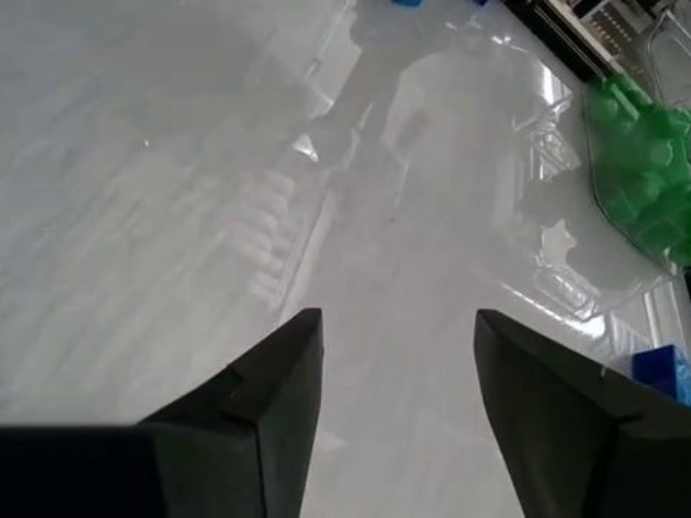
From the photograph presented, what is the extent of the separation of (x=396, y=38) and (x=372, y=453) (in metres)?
0.31

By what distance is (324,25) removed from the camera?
1.062 ft

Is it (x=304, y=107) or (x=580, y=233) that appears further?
(x=580, y=233)

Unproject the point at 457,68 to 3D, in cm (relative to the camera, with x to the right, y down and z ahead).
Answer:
(9.8, -16.8, 40.9)

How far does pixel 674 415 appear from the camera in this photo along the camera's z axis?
6.0 cm

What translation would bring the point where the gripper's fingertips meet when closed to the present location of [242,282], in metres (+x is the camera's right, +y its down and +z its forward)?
(-0.057, -0.009, 0.095)

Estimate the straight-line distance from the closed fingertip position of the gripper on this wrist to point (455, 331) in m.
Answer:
0.16

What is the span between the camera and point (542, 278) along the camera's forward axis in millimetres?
337

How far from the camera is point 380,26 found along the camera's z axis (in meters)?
0.37

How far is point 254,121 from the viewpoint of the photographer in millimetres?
248

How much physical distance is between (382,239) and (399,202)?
35 millimetres

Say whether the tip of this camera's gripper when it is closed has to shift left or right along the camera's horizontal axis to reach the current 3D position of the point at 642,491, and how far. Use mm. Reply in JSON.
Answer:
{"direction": "right", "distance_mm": 23}

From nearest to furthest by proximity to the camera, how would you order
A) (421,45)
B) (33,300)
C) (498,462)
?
(33,300), (498,462), (421,45)

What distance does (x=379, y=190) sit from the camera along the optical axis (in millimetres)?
280

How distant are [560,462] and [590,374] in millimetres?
14

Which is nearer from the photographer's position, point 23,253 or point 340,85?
point 23,253

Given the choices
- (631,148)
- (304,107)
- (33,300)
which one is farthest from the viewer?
(631,148)

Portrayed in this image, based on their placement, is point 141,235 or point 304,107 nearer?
point 141,235

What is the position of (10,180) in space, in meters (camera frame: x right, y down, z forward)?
(-0.121, -0.028, 0.170)

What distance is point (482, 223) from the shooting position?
1.066 ft

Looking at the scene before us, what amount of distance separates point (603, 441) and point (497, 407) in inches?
1.35

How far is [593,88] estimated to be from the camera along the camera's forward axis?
0.55 m

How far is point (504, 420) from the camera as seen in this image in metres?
0.09

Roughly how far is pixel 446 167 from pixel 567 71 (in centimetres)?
36.2

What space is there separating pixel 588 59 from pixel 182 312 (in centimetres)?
58.9

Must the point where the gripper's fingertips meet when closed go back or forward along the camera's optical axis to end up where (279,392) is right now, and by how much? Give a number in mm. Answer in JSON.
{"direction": "back", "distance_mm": 42}

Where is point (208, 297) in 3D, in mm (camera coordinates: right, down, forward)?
(-56, 16, 192)
